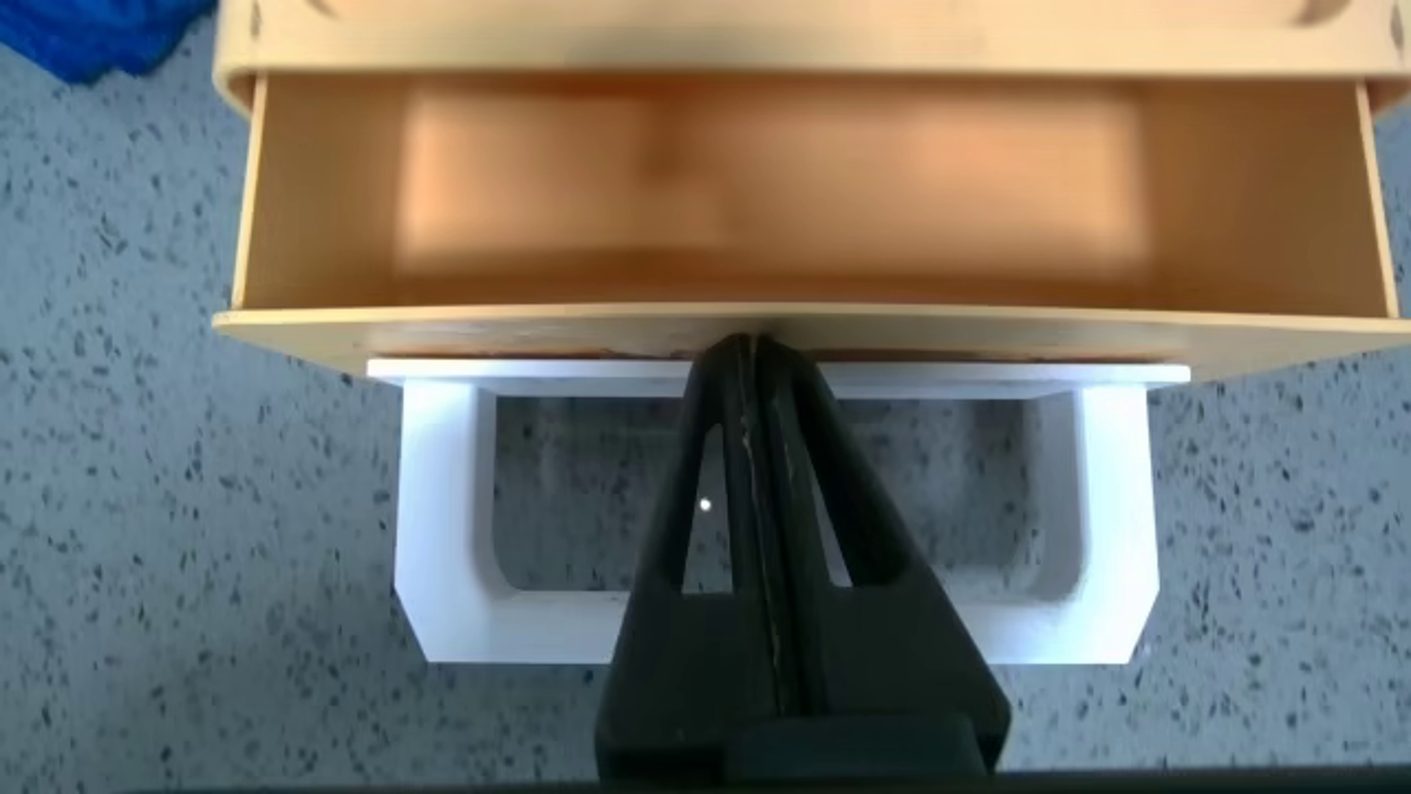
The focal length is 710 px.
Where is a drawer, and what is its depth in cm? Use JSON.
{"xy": [600, 210], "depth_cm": 15.1}
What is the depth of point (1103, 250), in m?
0.152
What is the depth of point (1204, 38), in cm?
11.1
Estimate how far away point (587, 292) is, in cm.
14.9
